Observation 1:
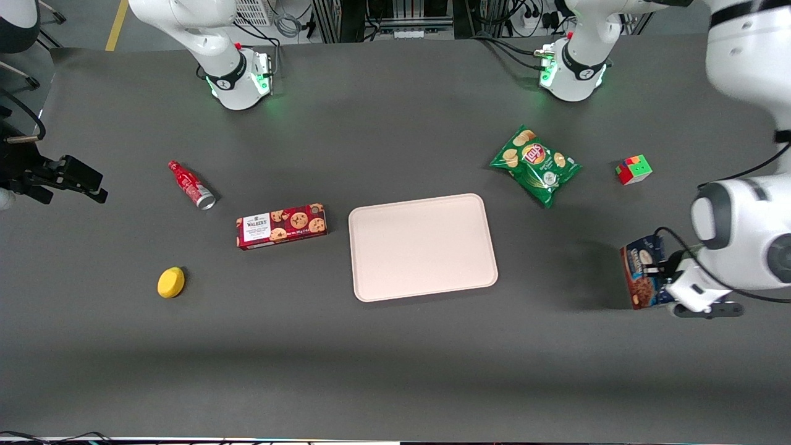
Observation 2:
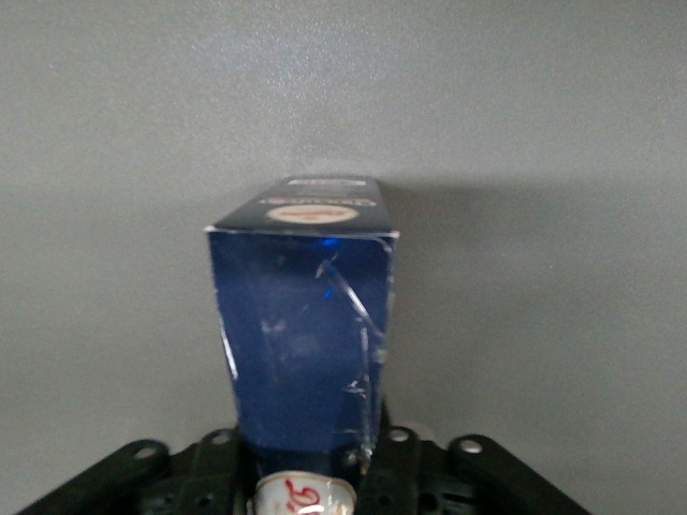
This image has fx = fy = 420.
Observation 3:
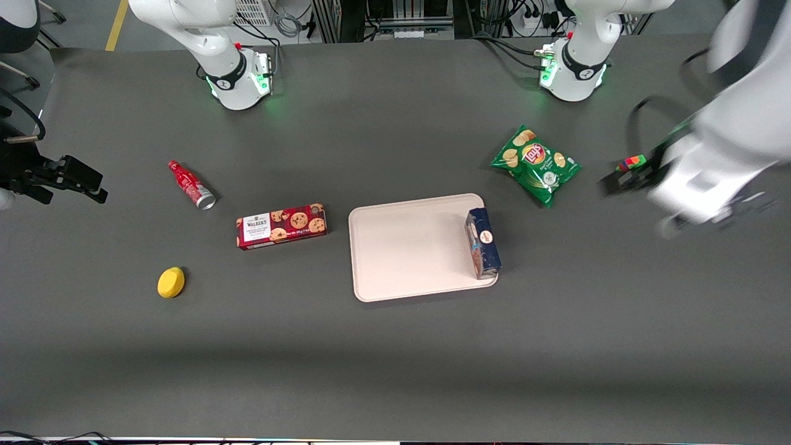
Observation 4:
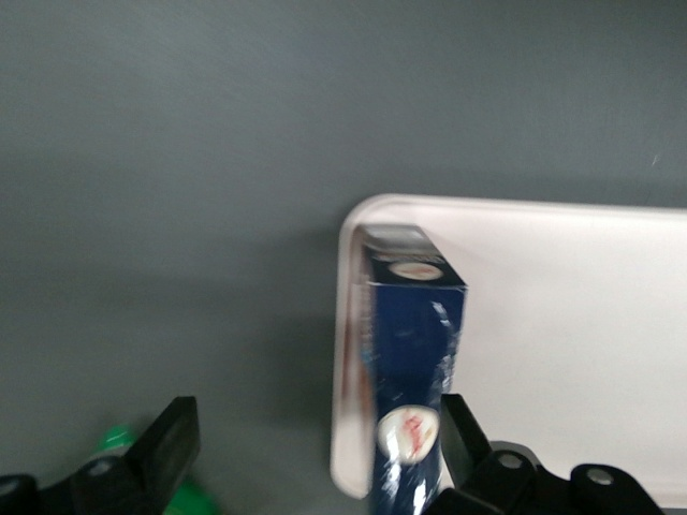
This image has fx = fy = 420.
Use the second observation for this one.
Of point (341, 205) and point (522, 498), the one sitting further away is point (341, 205).
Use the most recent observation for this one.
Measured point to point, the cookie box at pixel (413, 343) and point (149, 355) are 23 centimeters apart.
